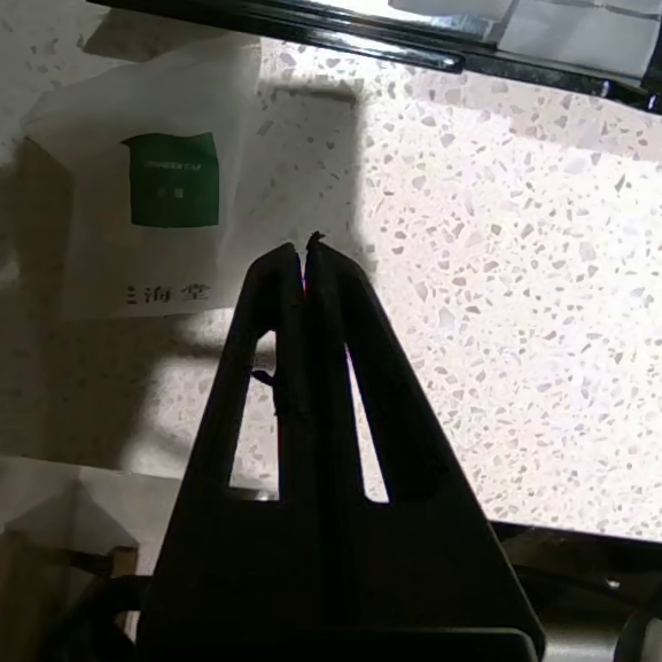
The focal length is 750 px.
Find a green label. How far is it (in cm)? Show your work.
Position in the image: (172, 162)
Endpoints: (171, 135), (171, 227)
Span in pixels = 227 - 135 = 92 px
Actual span ≈ 2.6 cm
Depth = focal length × actual span / span in pixels = 750 × 2.6 / 92 = 21.2 cm
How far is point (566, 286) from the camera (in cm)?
25.3
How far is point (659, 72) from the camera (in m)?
0.21
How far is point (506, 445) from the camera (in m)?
0.28
